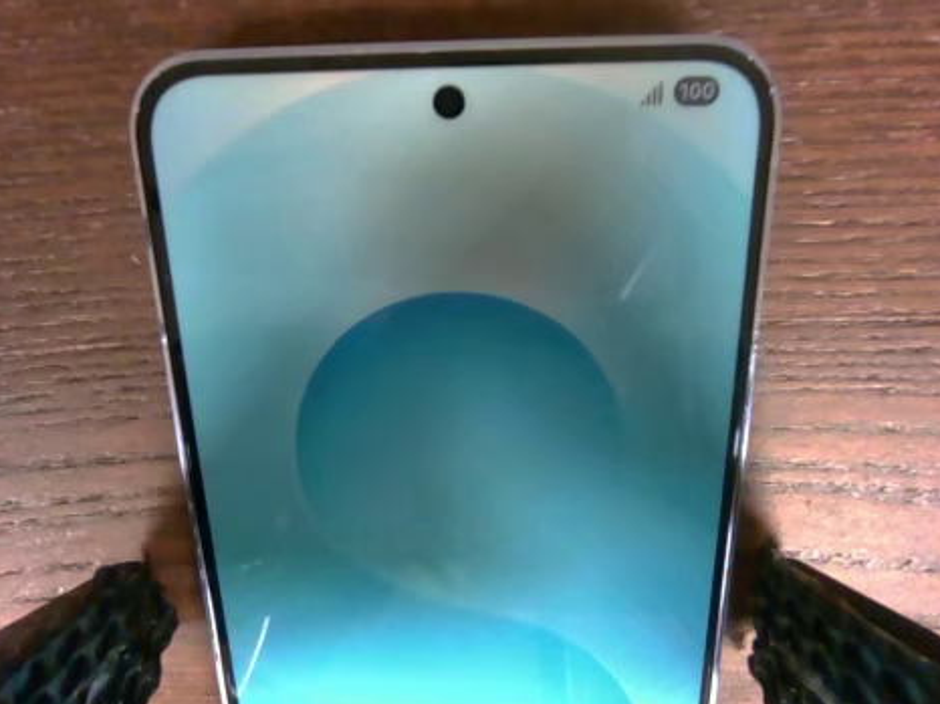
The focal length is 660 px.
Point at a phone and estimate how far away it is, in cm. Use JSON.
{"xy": [456, 214], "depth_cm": 7.7}
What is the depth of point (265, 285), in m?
0.079
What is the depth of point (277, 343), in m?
0.081
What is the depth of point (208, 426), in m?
0.084
